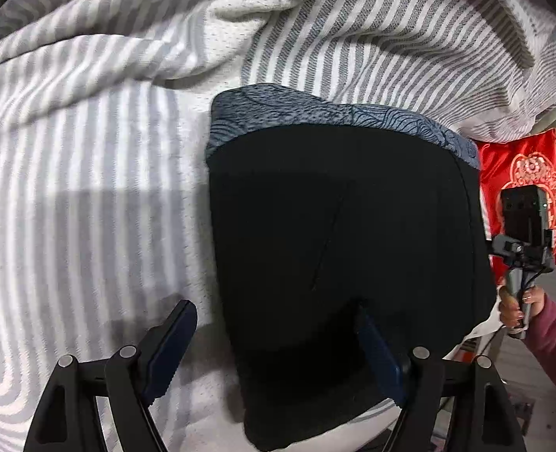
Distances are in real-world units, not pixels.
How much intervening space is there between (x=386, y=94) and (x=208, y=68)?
19.6 centimetres

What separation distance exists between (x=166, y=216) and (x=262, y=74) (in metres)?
0.143

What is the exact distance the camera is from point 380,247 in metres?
0.109

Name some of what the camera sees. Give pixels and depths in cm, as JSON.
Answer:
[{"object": "black pants", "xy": [342, 225], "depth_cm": 10.9}, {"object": "sheet", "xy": [77, 207], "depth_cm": 9.9}]

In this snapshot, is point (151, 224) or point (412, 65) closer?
point (151, 224)

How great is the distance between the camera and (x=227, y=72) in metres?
0.160

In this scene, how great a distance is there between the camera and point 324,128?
0.417 feet

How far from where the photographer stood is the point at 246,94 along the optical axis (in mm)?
137

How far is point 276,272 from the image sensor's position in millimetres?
106

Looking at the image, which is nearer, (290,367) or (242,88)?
(290,367)

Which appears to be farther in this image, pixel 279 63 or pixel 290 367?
pixel 279 63

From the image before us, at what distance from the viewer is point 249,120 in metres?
0.131

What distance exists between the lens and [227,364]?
5.74 inches

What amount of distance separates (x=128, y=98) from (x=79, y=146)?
45 mm

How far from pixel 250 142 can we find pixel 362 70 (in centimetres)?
16.2

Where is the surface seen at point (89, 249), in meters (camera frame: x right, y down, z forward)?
(-0.105, 0.012, 0.102)

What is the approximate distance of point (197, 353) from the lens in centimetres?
13.3

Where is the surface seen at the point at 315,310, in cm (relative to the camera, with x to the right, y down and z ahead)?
(1.7, 3.8, 10.2)
